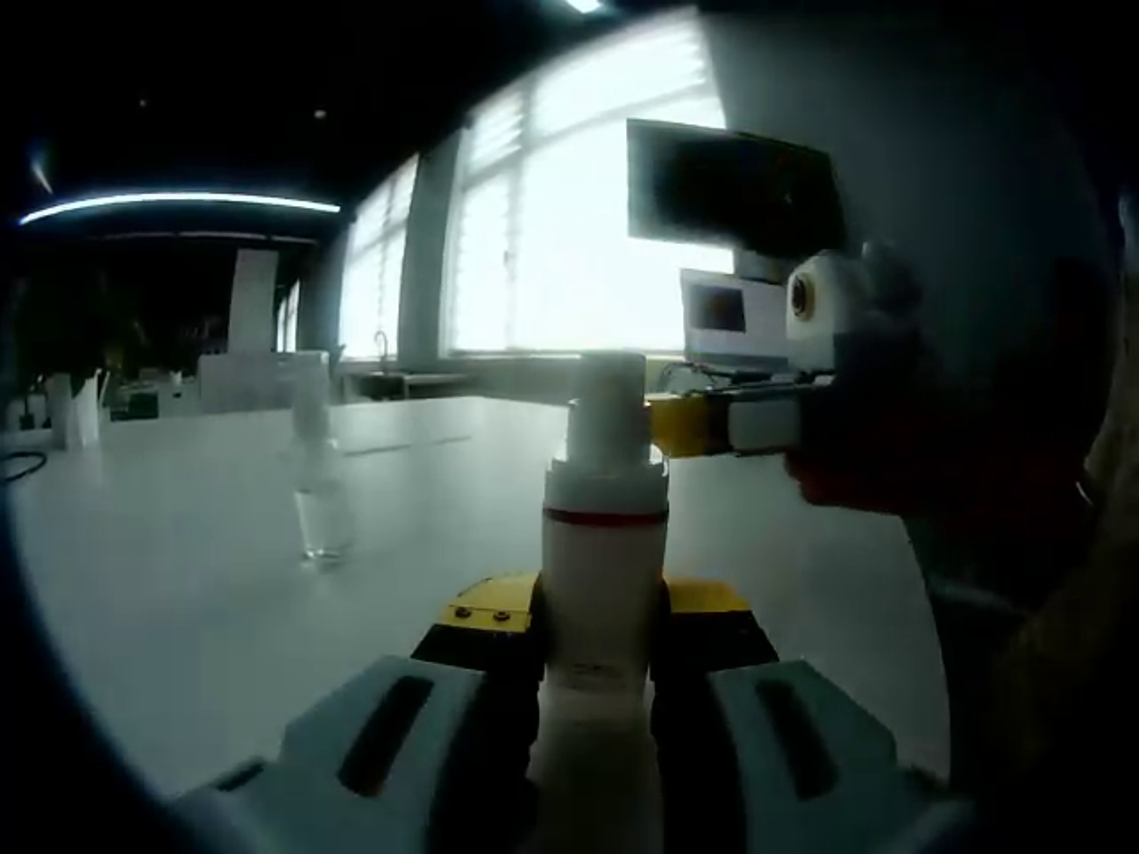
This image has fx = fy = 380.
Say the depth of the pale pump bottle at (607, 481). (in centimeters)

8.7 centimeters, roughly.

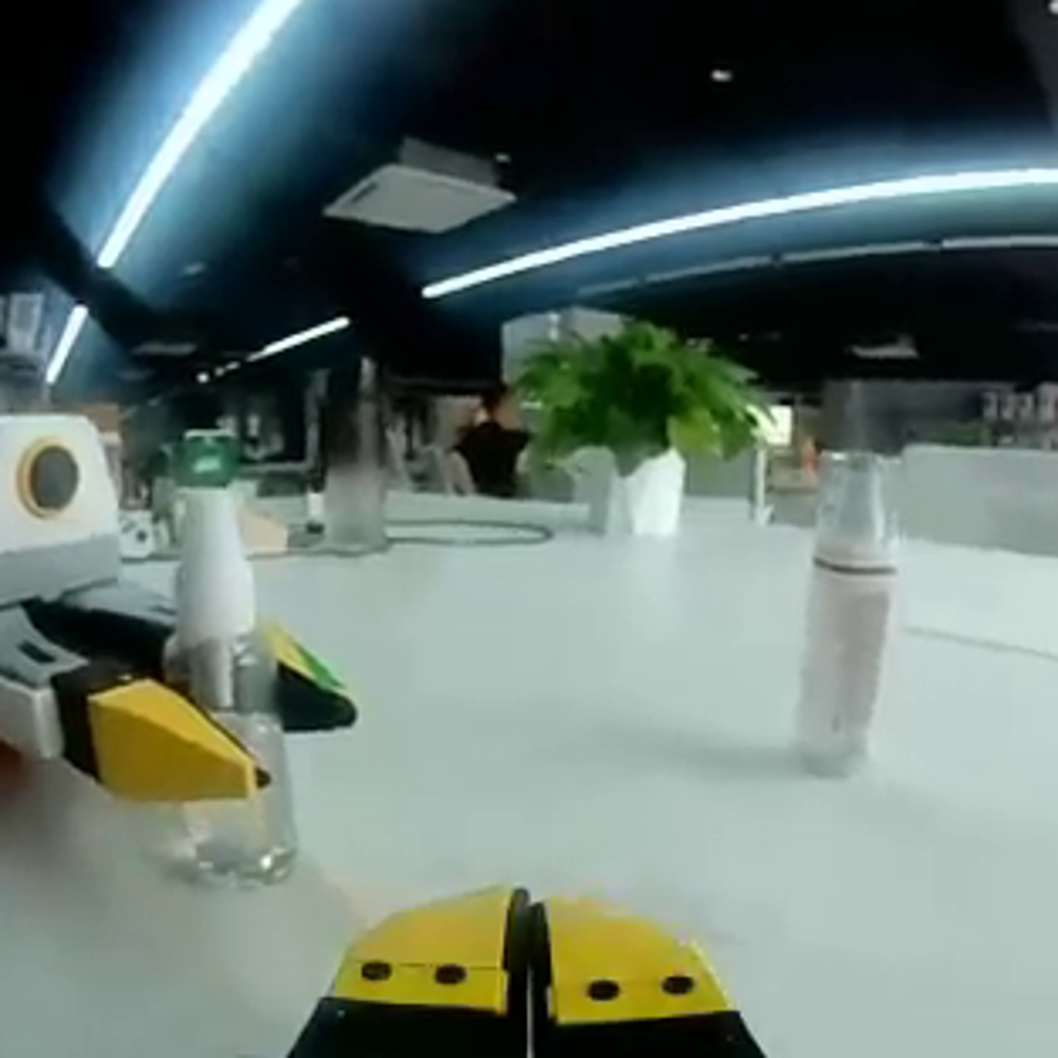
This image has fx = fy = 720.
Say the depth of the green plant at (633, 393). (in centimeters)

94.6 centimeters, roughly.

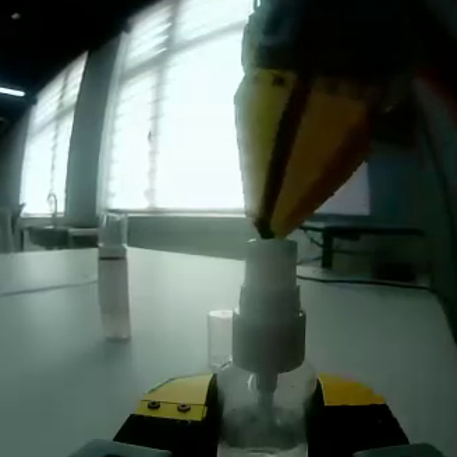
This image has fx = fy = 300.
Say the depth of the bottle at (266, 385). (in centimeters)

8.2 centimeters, roughly.

